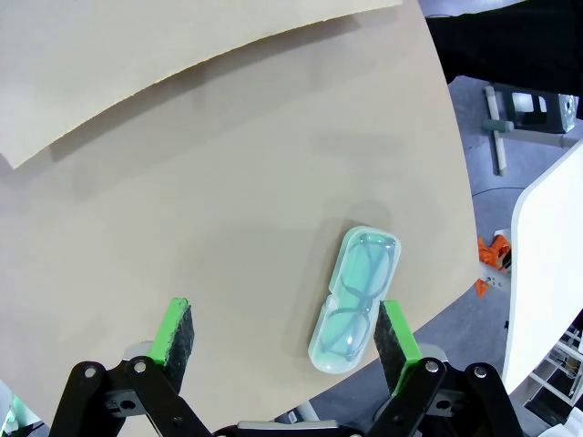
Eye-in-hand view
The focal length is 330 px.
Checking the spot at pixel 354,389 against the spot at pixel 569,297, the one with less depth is the spot at pixel 569,297.
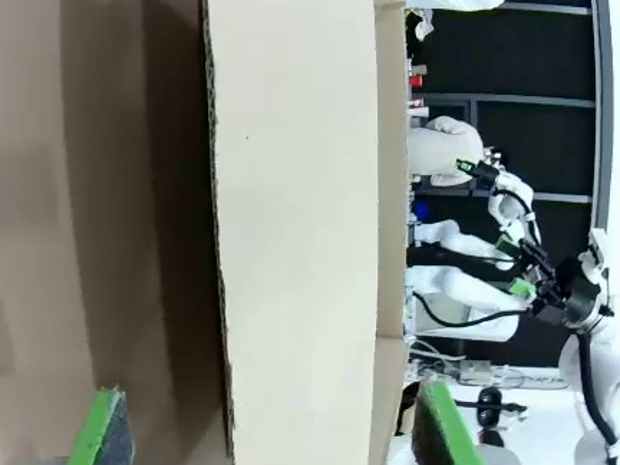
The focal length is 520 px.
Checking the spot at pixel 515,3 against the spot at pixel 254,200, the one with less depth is the spot at pixel 254,200.
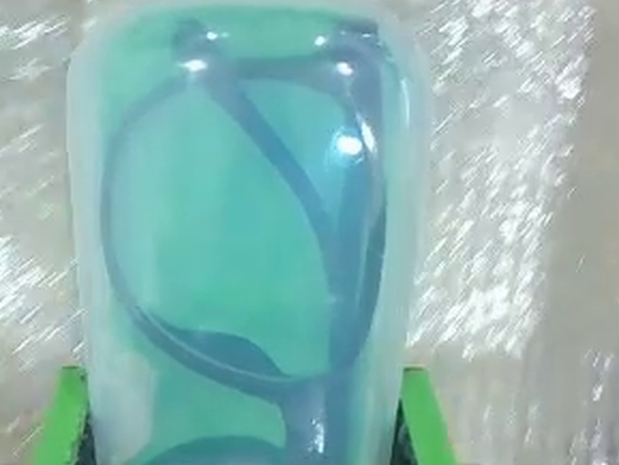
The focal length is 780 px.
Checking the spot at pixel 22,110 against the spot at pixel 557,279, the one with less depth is the spot at pixel 22,110.
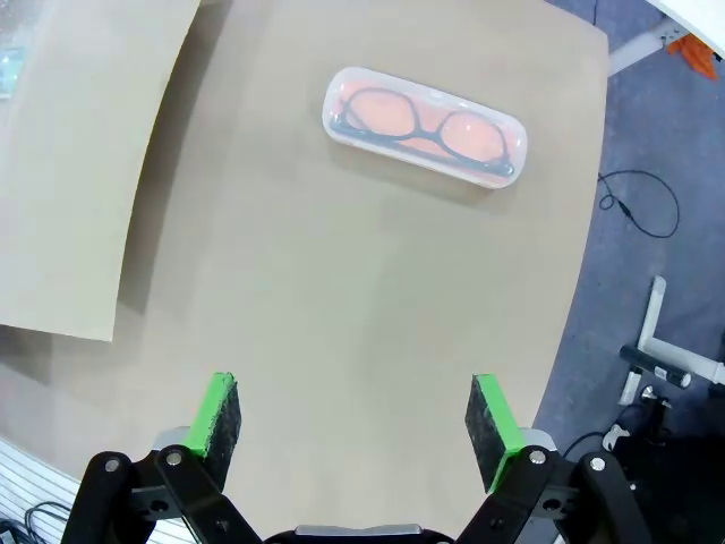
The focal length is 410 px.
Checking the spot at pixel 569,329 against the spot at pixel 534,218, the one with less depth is the spot at pixel 534,218.
